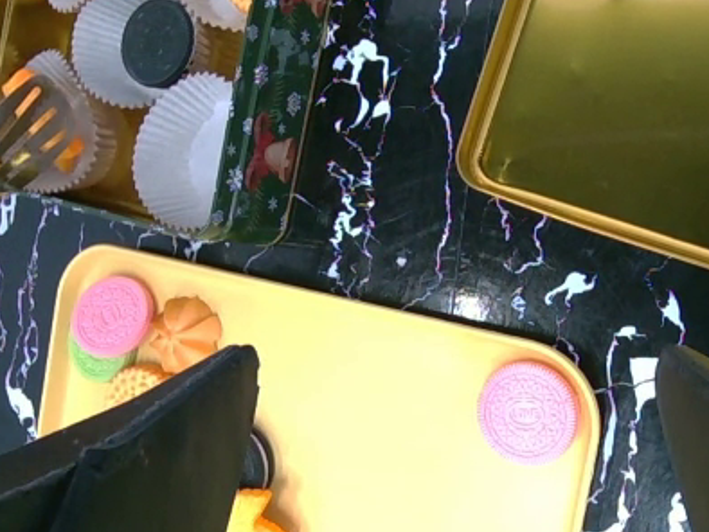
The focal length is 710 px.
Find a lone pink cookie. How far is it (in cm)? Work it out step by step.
Location: (529, 408)
Edges: (529, 362), (529, 464)
Size in pixels = 464 - 362 = 102 px
True size: about 4.3 cm
Distance = focal length * true size / size in pixels = 710 * 4.3 / 102 = 29.9 cm
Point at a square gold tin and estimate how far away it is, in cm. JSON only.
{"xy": [290, 67], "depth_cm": 32.8}
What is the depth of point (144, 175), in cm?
34.8
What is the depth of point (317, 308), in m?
0.344
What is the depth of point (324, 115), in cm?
34.8
